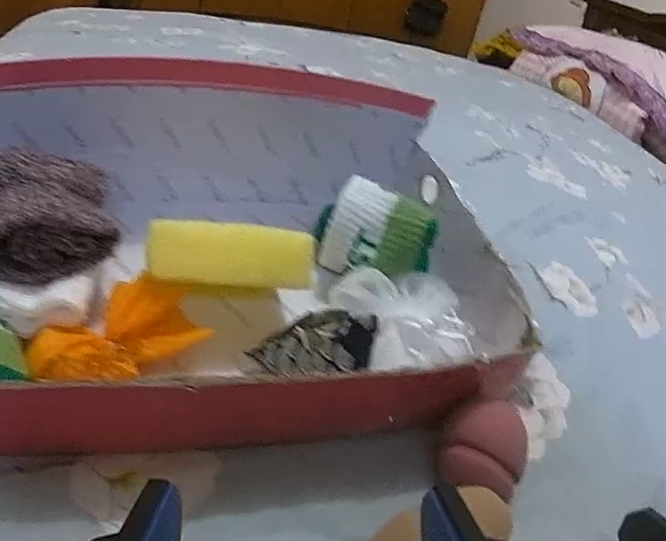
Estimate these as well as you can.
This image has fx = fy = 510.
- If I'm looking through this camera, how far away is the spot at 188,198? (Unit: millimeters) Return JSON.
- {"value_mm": 294}
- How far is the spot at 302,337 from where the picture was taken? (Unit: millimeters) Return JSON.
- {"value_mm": 197}
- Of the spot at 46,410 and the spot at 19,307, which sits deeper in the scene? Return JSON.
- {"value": "spot at 19,307"}
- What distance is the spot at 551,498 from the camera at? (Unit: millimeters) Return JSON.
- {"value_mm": 200}
